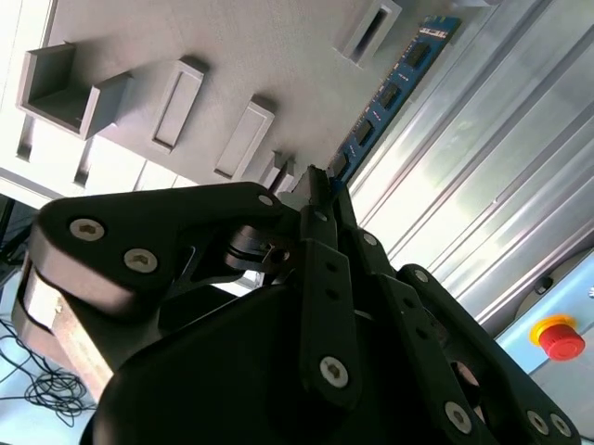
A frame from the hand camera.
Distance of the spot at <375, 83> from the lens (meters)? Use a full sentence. The distance from the camera to the spot at <375, 83> is 0.226 meters.
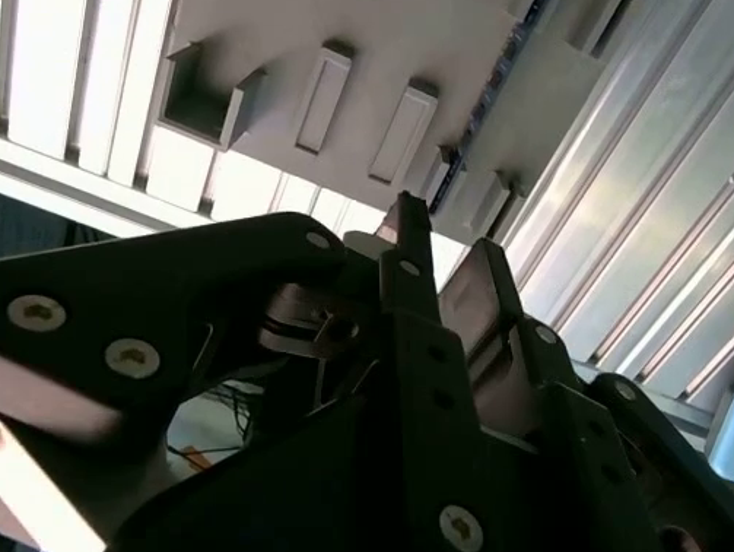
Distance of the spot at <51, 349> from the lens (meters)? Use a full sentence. The distance from the camera to the spot at <51, 349> is 0.071 meters.
